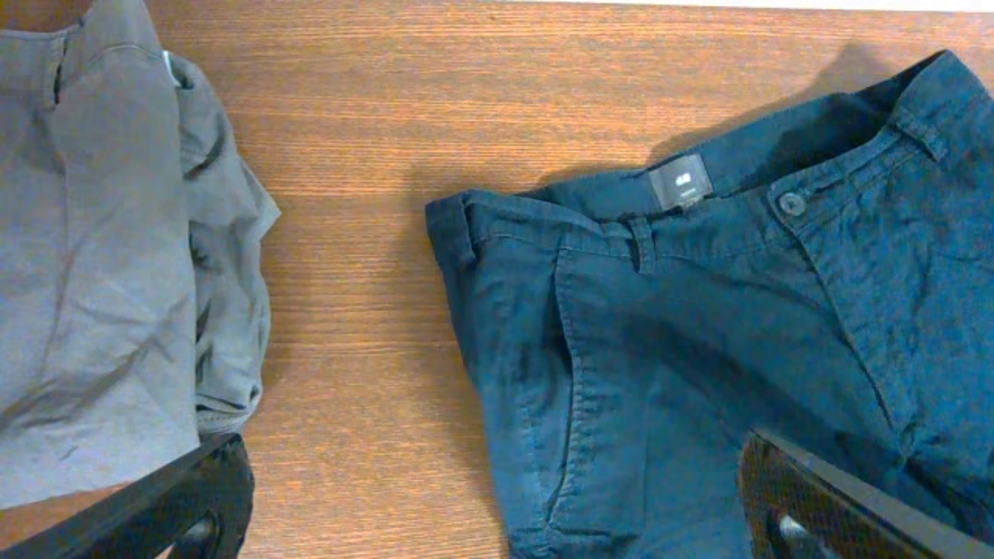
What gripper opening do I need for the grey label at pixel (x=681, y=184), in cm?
Around 4.0 centimetres across.
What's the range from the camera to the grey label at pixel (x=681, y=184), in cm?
Somewhere near 34.5 centimetres.
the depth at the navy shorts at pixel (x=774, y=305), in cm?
That's 33.9 centimetres.
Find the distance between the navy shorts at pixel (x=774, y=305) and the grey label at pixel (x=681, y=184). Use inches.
I'd say 4.1 inches.
